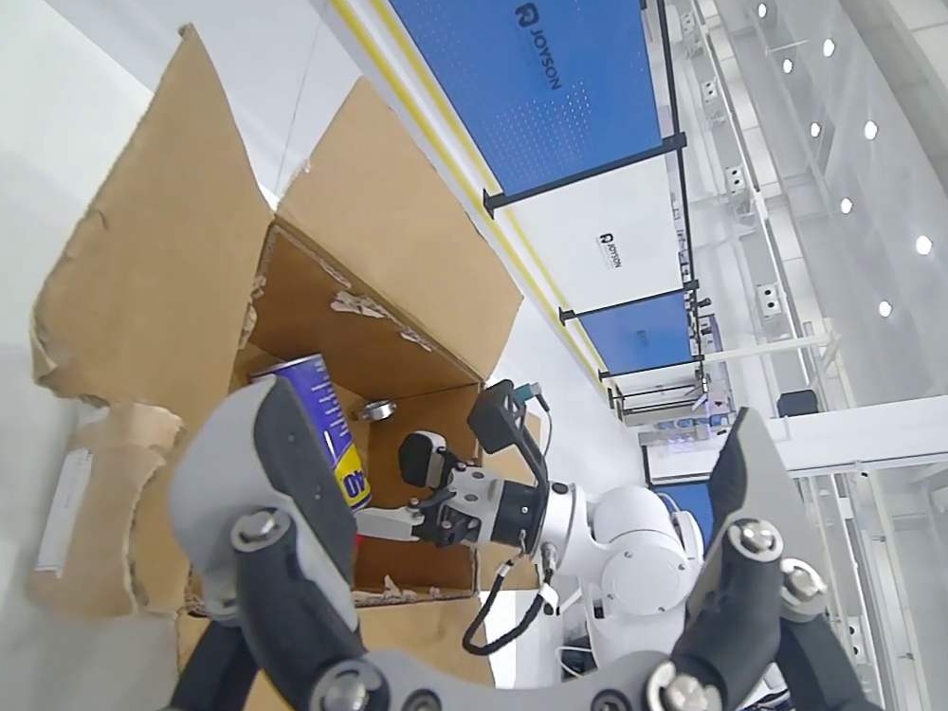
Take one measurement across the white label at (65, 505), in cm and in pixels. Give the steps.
Real span ≈ 7.6 cm
Endpoints: (47, 570), (82, 447)
Span in the image = sqrt((82 - 47)^2 + (570 - 447)^2) = 128 px
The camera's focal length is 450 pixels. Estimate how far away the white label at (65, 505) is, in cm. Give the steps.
Depth = focal length * real span / span in the image = 450 * 7.6 / 128 = 26.7 cm
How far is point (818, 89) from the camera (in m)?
5.41
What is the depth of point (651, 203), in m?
2.75
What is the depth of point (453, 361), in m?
0.49
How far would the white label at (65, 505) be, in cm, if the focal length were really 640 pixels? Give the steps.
Depth = focal length * real span / span in the image = 640 * 7.6 / 128 = 38.0 cm
